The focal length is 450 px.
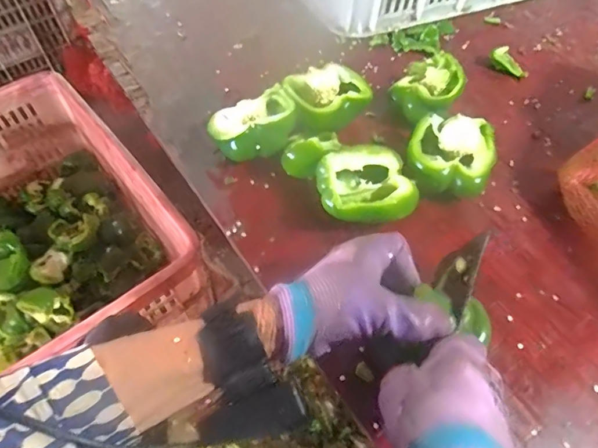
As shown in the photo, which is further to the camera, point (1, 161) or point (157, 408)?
point (1, 161)

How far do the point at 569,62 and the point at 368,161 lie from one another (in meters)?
0.452

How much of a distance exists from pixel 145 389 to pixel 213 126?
28.1 centimetres

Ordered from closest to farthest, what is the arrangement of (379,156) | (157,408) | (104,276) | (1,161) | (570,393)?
(157,408), (570,393), (379,156), (104,276), (1,161)

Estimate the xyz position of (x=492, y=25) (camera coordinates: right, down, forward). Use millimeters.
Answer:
(313, -322, 721)

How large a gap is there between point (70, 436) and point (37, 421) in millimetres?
19

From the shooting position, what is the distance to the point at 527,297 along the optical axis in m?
0.404

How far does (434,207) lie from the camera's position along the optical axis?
0.467 metres

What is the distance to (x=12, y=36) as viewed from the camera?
1162 millimetres

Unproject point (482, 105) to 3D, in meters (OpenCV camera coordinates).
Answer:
(0.236, -0.152, 0.574)

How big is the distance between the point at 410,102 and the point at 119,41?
405mm

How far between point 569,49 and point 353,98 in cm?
43.7

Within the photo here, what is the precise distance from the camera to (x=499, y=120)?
562 millimetres

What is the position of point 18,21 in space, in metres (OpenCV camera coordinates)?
(-0.720, -0.520, 1.142)

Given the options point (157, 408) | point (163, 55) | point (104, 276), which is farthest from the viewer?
point (104, 276)

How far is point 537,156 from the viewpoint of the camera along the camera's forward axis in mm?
532

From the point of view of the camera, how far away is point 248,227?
441 millimetres

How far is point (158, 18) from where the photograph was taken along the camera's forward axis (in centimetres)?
66.9

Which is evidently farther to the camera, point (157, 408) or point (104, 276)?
point (104, 276)

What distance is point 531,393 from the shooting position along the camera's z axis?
0.357m

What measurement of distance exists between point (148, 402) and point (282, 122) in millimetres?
294

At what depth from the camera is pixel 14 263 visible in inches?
28.08

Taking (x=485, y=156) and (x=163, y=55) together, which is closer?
(x=485, y=156)
